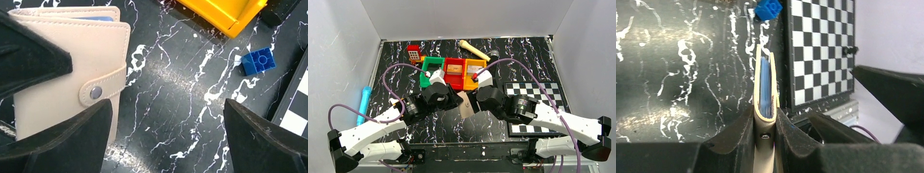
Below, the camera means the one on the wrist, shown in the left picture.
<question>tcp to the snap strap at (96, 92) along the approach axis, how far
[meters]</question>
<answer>0.024 m.</answer>
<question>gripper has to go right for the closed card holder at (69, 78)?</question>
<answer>no</answer>
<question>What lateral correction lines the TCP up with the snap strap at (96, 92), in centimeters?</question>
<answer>It comes to 5.2 cm to the left.</answer>
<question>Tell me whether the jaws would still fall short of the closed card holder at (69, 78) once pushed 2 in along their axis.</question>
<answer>no</answer>
